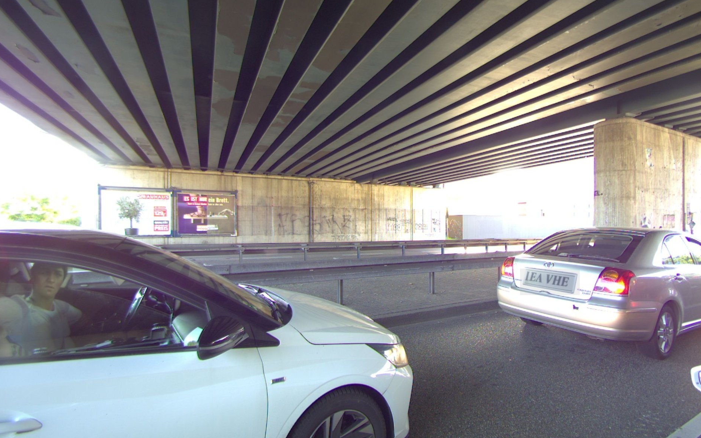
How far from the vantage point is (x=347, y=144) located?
17960mm

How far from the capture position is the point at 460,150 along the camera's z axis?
20531mm

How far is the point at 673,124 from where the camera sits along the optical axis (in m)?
14.5

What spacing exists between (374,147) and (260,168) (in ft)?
33.8

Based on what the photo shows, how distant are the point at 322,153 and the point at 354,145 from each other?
4976mm

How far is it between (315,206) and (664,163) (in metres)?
20.3

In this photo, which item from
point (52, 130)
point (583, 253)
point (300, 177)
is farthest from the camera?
point (300, 177)

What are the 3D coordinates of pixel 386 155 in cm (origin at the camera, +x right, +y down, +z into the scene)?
(207, -354, 2125)

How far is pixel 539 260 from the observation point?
14.7ft

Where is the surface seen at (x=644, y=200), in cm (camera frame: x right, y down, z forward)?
(1011, -62, 1256)

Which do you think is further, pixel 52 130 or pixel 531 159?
pixel 531 159

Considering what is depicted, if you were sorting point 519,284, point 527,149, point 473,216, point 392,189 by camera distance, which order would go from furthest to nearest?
1. point 473,216
2. point 392,189
3. point 527,149
4. point 519,284

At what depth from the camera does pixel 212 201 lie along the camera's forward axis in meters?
24.1

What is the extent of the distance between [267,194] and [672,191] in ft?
71.5

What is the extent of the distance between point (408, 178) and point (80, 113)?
82.1ft

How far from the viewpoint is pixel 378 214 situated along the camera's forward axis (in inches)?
1210

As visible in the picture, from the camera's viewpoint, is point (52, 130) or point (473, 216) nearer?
point (52, 130)

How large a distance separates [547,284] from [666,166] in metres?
13.3

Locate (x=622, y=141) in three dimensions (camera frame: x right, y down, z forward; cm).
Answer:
(895, -243, 1206)

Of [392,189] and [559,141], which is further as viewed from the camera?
[392,189]

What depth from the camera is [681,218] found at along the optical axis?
14.1 m

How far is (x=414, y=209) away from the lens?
3273 cm

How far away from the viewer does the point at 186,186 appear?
22.9 m
